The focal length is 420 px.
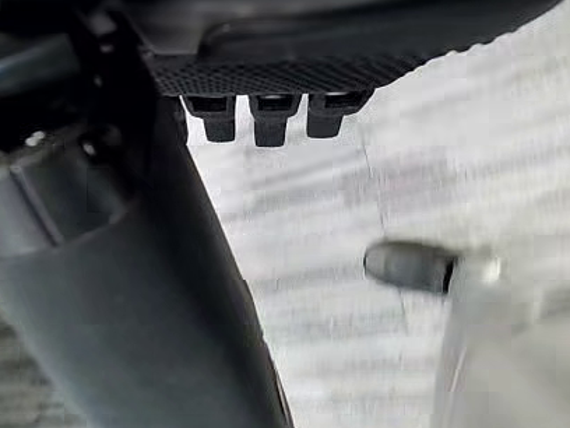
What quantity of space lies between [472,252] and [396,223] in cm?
10.6

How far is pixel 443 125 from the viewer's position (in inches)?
24.05

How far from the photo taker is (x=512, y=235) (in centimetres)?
59.2

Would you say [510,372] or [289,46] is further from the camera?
[510,372]

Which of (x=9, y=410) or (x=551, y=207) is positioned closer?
(x=551, y=207)

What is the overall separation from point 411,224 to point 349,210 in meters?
0.088

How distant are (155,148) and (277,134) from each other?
0.112 m

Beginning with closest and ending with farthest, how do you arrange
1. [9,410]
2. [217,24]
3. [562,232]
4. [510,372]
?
[217,24] < [510,372] < [562,232] < [9,410]

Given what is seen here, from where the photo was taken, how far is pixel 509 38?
1.943ft

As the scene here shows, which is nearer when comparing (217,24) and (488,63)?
(217,24)

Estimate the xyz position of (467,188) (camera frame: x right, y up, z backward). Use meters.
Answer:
(0.245, 0.035, -0.604)

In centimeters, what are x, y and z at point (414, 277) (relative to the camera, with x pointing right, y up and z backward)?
(18.1, -9.1, -61.9)

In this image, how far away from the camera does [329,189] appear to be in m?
0.655

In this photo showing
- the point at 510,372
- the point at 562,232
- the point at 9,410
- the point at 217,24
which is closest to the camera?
the point at 217,24

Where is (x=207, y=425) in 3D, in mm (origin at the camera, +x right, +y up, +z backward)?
(-15, -40, -76)

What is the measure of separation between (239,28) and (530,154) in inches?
24.39

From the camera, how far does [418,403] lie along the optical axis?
63.1 cm

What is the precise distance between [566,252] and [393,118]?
28.2 cm

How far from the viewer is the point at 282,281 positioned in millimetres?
684

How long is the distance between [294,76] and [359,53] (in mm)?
16

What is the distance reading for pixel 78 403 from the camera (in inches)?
2.80

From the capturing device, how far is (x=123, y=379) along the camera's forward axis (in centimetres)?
6.8

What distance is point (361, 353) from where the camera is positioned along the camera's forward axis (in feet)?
2.135
